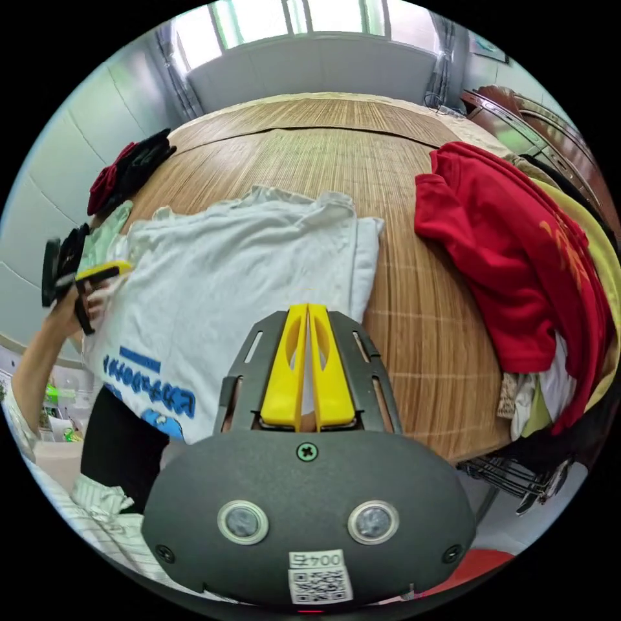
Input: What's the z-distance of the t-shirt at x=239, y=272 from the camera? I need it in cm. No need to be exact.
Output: 30
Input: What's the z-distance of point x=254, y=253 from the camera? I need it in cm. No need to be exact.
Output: 30
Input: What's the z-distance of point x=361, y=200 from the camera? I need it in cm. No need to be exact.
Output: 35
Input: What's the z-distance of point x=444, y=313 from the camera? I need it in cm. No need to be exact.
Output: 26
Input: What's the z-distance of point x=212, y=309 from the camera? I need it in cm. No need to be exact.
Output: 28
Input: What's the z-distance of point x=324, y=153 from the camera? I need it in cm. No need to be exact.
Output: 41
